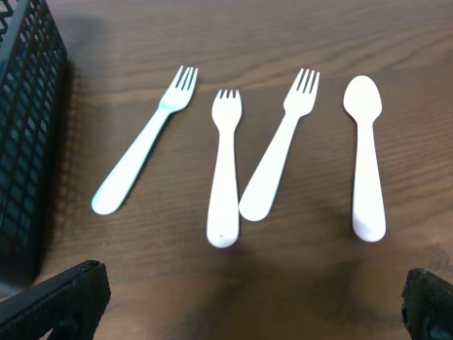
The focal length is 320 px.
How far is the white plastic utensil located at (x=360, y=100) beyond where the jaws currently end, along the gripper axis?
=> 218 mm ahead.
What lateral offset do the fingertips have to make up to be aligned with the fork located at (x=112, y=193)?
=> 105 mm to the left to line up with the fork located at (x=112, y=193).
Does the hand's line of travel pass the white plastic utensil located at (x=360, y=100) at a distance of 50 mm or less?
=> nope
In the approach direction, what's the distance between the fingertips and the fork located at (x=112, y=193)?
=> 134 mm in the pointing direction.
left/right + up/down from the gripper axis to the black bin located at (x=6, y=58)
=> In the gripper's frame, pointing the fingers straight at the black bin located at (x=6, y=58) calls for a shift of 161 mm to the left and 55 mm up.
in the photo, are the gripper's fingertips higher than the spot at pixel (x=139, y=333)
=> Yep.
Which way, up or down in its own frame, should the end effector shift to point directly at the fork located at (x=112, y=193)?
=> In the gripper's own frame, pointing straight at the fork located at (x=112, y=193) requires the gripper to move down.
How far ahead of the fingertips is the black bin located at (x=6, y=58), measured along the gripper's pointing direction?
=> 142 mm more.
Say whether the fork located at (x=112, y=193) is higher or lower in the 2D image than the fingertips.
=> In the 2D image, the fork located at (x=112, y=193) appears higher than the fingertips.
